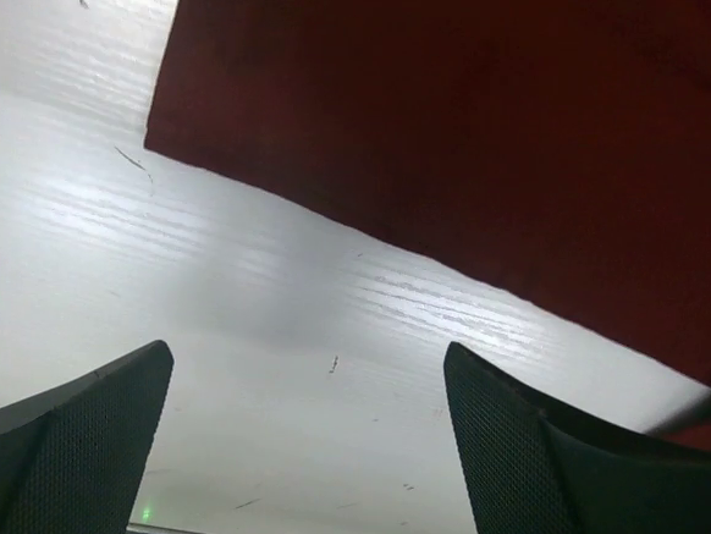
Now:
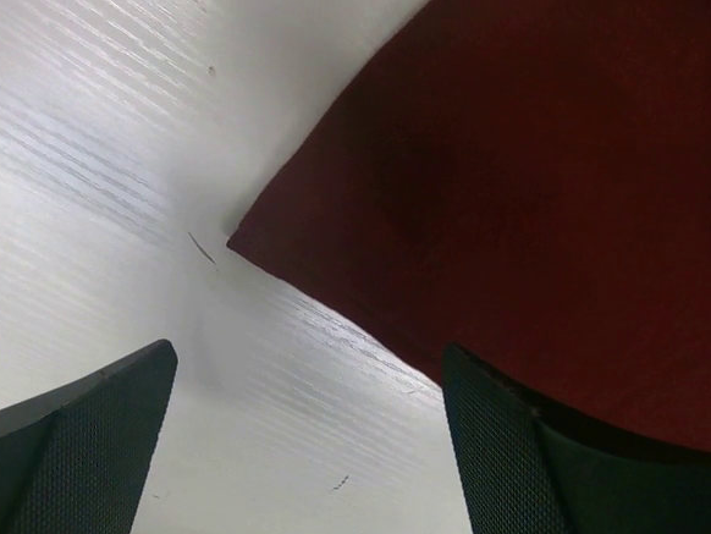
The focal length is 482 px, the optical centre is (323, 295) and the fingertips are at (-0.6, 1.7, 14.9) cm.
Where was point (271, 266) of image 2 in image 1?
[187, 157]
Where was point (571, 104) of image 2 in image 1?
out of view
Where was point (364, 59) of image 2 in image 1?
out of view
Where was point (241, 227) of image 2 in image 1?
[149, 127]
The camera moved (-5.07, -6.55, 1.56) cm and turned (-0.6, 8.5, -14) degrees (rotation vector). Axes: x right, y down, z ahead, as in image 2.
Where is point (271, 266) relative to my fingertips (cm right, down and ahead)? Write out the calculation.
In image 1: (187, 157)
Lens distortion: small
Corrected for the turn = (187, 157) rotated by (0.6, -8.5, 14) degrees = (147, 105)
Parallax in y = 105 - 266 = -161 px
Pixels from centre = 105 - 295 = -190 px
Depth = (focal length * move down - pixels from centre * move ahead) / parallax = (482 * (-6.55) - (-190) * 1.56) / (-161) = (-3157.1 - (-296.4)) / (-161) = -2860.7 / (-161) = 17.8 cm
Right of the camera = (x - centre x) * depth / focal length = (271 - 323) * 17.8 / 482 = -1.9 cm
Down from the camera = (y - centre y) * depth / focal length = (266 - 295) * 17.8 / 482 = -1.1 cm
From the fingertips = (right, down, depth) - fingertips = (-1.9, -1.1, 17.8) - (-0.6, 1.7, 14.9) = (-1.3, -2.8, 2.9) cm
Would the fingertips close on that exact spot? no
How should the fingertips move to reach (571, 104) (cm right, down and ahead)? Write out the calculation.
In image 1: out of view, so can't triangulate
Estimated depth ~ 15.4 cm
Right of the camera = (x - centre x) * depth / focal length = (571 - 323) * 15.4 / 482 = 7.9 cm
Down from the camera = (y - centre y) * depth / focal length = (104 - 295) * 15.4 / 482 = -6.1 cm
From the fingertips = (right, down, depth) - fingertips = (7.9, -6.1, 15.4) - (-0.6, 1.7, 14.9) = (8.5, -7.8, 0.5) cm
Would the fingertips close on that exact spot? no
